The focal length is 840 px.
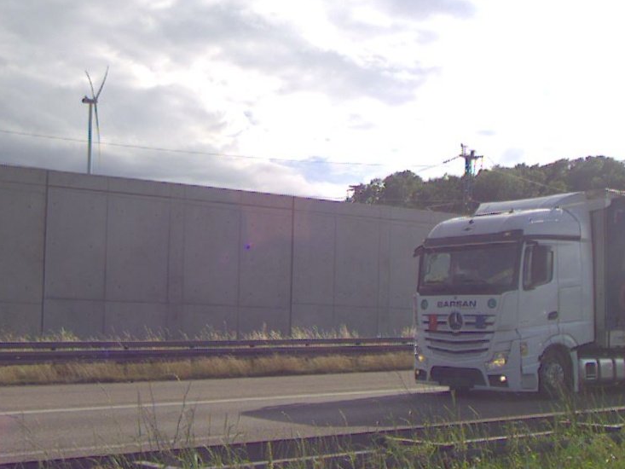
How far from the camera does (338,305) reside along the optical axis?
33417 mm

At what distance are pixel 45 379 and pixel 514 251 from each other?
1101cm

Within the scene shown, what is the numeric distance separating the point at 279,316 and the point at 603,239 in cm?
1510

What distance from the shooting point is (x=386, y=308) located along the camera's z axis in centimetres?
3522

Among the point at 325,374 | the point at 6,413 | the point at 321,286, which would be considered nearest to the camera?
the point at 6,413

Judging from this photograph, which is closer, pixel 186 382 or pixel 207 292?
pixel 186 382

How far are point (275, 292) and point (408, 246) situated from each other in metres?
7.41

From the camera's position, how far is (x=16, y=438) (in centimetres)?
919

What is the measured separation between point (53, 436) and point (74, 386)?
6.89 m

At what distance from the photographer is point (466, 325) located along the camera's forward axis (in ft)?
61.5

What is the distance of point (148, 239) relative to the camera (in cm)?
2774

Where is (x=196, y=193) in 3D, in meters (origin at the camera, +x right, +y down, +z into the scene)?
(-4.08, -1.39, 29.20)

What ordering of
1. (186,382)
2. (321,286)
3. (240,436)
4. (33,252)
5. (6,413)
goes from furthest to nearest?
(321,286) → (33,252) → (186,382) → (6,413) → (240,436)

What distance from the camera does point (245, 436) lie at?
1000 cm

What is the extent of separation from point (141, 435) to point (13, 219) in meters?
16.6

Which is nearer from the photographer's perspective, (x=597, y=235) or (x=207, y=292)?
(x=597, y=235)

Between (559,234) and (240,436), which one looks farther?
(559,234)

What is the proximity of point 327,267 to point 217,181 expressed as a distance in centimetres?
605

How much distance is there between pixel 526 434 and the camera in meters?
5.67

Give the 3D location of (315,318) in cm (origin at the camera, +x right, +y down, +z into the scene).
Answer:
(4, 310, 3259)

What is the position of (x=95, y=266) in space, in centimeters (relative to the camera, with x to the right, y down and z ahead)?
(-698, 96, 2639)

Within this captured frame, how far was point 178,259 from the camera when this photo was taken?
93.6 ft

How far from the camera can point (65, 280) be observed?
25.6m
